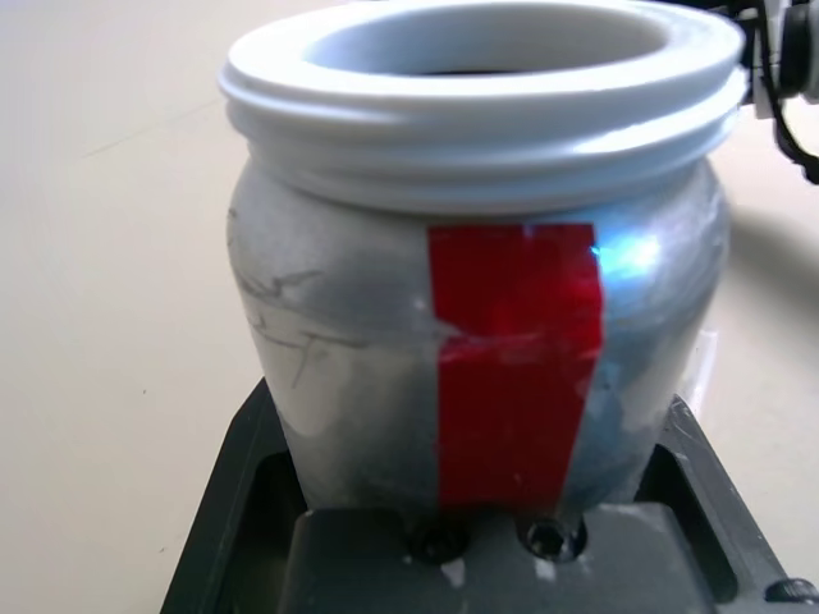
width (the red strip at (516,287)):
1.8 cm
